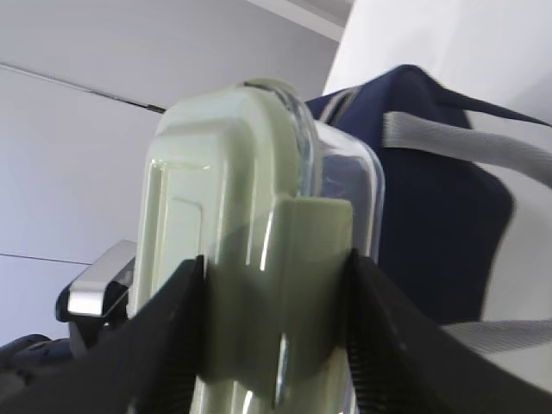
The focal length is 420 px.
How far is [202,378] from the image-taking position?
11.0 cm

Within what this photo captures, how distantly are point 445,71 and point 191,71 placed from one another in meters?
0.741

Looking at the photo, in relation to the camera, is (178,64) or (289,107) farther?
(178,64)

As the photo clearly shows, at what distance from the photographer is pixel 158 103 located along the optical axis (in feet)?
3.441

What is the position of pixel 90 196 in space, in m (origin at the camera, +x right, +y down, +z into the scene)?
(-0.451, 0.013, 1.027)

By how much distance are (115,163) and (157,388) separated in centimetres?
103.8

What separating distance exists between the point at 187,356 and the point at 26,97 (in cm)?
102.8

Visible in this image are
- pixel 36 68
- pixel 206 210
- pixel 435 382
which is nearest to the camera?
pixel 435 382

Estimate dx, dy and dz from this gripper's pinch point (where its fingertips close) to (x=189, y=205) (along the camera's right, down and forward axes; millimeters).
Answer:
(-29, -21, 20)

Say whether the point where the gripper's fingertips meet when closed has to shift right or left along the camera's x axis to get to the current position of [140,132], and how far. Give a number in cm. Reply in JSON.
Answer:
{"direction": "left", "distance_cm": 33.7}

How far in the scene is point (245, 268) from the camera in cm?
11.0

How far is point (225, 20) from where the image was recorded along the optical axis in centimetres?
109.7

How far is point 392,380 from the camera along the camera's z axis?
2.94 inches

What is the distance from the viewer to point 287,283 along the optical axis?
10.5 cm

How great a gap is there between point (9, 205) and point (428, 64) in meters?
0.931

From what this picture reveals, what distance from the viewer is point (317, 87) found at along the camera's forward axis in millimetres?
1250

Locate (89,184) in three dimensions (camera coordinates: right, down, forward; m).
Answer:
(-0.453, -0.016, 1.021)

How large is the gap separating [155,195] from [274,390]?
0.304ft

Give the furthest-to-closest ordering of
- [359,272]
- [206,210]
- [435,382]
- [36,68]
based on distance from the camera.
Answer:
1. [36,68]
2. [206,210]
3. [359,272]
4. [435,382]

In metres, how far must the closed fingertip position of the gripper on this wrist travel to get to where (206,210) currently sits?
0.029

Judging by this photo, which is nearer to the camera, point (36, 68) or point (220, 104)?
point (220, 104)

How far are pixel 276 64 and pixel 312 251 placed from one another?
113.5cm

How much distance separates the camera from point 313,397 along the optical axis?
0.107 metres

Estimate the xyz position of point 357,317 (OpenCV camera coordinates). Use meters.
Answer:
(0.019, 0.030, 0.099)

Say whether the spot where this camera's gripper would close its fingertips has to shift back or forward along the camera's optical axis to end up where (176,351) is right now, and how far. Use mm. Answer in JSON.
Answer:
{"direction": "back", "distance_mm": 39}

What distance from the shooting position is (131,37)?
3.291 feet

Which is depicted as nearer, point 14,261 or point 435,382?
point 435,382
